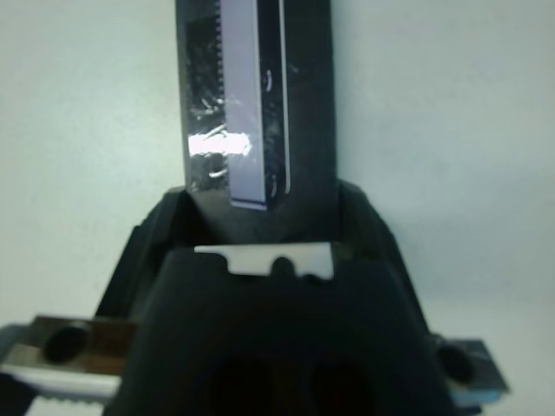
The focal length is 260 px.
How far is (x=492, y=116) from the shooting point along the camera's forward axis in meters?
0.12

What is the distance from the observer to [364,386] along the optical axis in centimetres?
4.0

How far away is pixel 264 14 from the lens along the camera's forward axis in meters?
0.10

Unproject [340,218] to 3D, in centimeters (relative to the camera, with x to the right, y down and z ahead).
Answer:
(3.1, 0.4, 10.0)

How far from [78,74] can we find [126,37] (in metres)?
0.03

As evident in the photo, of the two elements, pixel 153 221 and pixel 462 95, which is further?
pixel 462 95

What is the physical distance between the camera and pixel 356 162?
12.3 centimetres

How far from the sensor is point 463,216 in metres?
0.12

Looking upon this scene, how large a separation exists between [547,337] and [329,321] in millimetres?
165

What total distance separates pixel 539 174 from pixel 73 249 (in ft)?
0.78

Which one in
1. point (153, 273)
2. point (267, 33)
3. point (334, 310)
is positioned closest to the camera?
point (334, 310)

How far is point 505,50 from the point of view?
116mm

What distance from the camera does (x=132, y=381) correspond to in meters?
0.04

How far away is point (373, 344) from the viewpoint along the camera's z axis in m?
0.04

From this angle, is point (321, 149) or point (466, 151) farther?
point (466, 151)

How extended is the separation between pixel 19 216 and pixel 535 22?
277 millimetres

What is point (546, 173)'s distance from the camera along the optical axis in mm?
120

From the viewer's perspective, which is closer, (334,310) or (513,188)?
(334,310)

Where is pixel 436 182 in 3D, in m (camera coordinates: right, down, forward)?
(0.083, -0.013, 0.122)

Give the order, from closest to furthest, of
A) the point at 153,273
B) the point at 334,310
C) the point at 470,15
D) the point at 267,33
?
the point at 334,310
the point at 153,273
the point at 267,33
the point at 470,15

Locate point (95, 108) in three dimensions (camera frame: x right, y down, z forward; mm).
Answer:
(-83, -50, 127)

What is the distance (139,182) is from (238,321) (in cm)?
10.6

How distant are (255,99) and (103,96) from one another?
3.26 inches
